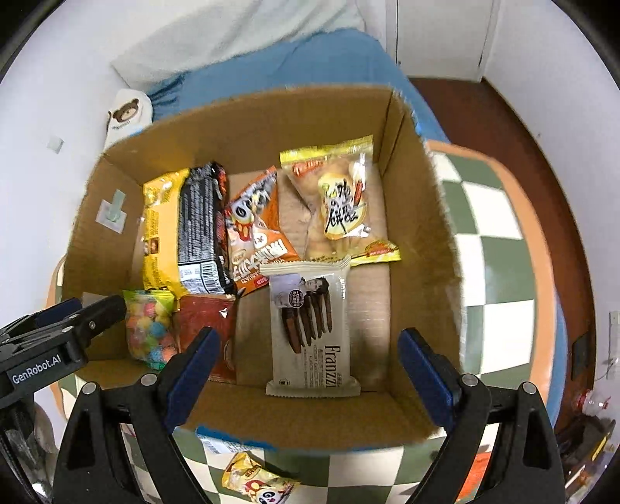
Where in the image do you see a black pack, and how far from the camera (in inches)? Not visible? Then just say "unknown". (200, 229), 9.0 inches
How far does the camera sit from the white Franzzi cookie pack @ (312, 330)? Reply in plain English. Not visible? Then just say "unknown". It's roughly 7.6 inches from the lens.
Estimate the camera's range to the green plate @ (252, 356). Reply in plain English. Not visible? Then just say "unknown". unknown
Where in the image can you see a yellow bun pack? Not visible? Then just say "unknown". (341, 202)
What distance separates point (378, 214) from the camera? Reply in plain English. 9.6 inches or so.
